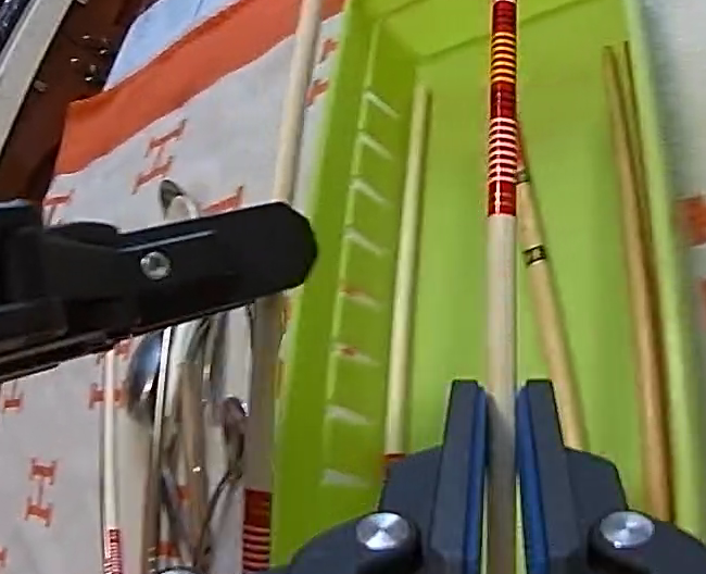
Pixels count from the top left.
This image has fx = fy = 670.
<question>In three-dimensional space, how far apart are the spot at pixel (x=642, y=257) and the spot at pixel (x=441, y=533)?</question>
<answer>Roughly 12.2 centimeters.</answer>
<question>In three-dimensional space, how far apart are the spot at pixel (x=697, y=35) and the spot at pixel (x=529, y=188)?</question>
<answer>Roughly 8.0 centimeters.</answer>
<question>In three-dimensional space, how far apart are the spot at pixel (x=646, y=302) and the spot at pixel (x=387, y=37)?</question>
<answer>Roughly 15.6 centimeters.</answer>
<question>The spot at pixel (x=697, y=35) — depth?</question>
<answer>Roughly 19.0 centimeters.</answer>
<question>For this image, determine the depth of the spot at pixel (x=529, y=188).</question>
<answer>Roughly 21.1 centimeters.</answer>
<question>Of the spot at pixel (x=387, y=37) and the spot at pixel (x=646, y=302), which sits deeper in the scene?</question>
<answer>The spot at pixel (x=387, y=37).</answer>
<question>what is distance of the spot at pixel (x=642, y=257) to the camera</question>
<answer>Roughly 17.3 centimeters.</answer>
